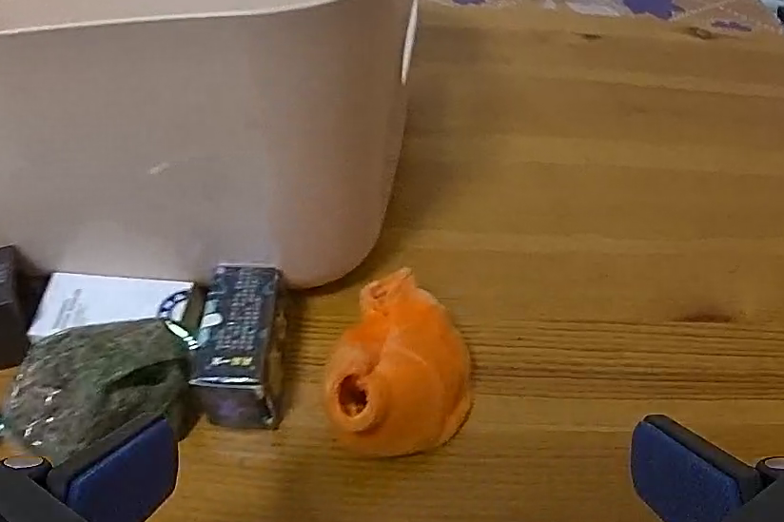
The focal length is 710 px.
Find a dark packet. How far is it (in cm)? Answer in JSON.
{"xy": [244, 346], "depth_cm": 21.7}
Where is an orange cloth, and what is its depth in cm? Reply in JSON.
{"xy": [405, 379], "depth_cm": 20.5}
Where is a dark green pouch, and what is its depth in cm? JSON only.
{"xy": [101, 384], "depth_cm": 19.7}
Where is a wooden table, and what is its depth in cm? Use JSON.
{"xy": [657, 199], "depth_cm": 31.1}
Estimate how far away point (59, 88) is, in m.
0.188
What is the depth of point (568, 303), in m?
0.265
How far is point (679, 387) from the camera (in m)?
0.235
